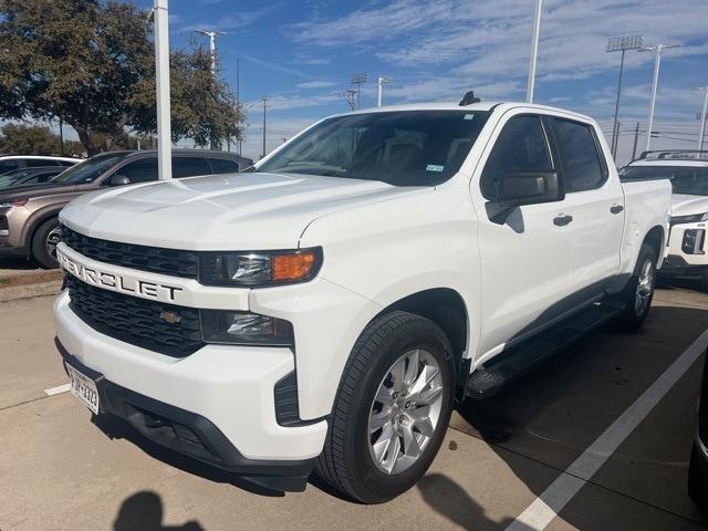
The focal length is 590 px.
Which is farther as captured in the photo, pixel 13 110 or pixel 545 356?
pixel 13 110

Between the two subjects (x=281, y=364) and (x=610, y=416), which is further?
(x=610, y=416)

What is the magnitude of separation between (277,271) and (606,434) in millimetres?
2491

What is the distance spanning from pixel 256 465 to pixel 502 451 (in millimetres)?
1646

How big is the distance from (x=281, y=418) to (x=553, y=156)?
9.10 feet

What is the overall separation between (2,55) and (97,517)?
76.8ft

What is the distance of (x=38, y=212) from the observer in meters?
7.88

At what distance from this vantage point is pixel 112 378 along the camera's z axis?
8.22 feet

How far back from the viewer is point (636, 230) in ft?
17.1

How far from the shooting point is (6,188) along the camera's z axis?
847 centimetres

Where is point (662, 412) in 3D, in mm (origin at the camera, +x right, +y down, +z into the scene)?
(2048, 974, 3932)

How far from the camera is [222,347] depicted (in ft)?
7.44

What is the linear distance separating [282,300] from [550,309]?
92.5 inches

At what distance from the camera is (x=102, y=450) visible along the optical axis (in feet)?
10.7

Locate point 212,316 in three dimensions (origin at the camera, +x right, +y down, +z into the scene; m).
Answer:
(-0.54, 0.20, 2.28)

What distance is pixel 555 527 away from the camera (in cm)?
268

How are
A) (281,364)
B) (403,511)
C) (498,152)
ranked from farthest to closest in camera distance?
(498,152)
(403,511)
(281,364)

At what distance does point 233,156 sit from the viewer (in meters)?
9.88

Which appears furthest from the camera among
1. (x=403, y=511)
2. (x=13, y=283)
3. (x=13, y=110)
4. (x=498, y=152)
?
(x=13, y=110)

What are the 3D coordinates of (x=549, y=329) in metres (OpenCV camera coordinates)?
(1.41, 0.46, 4.28)

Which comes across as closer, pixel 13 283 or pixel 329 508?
pixel 329 508

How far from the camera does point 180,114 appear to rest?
930 inches

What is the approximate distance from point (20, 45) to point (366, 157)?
2251 centimetres
